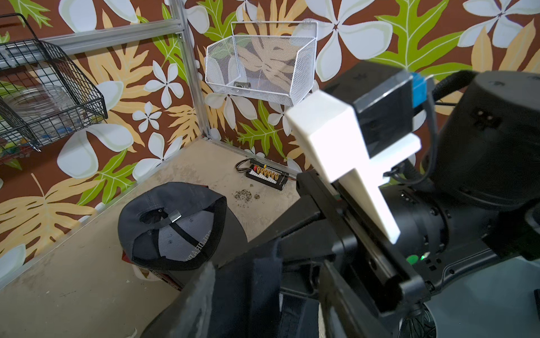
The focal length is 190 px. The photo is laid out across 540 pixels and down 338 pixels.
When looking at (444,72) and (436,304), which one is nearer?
(444,72)

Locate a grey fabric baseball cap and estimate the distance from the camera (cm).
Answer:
(164, 202), 39.4 cm

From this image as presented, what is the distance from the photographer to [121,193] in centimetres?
63.7

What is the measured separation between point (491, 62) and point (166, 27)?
0.79 meters

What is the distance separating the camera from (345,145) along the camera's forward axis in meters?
0.08

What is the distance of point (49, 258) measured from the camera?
1.533 feet

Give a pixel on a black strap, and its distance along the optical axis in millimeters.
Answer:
[186,235], 449 millimeters

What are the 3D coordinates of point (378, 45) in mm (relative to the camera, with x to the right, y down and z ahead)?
(240, -245, 409)

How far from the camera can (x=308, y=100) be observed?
8.8 centimetres

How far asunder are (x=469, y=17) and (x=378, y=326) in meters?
0.50

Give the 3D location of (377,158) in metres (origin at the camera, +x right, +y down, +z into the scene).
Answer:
(0.050, -0.003, 0.087)

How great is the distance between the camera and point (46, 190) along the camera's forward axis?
0.47 meters

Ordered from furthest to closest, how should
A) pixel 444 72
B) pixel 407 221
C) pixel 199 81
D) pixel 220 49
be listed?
pixel 199 81
pixel 220 49
pixel 444 72
pixel 407 221

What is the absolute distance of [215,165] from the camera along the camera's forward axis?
0.71 m

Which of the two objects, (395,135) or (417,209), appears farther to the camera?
(417,209)

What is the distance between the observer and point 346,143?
0.253 feet

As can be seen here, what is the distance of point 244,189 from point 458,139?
0.56 m

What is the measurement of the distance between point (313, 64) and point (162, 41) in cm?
48.8

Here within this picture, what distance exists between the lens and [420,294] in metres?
0.09
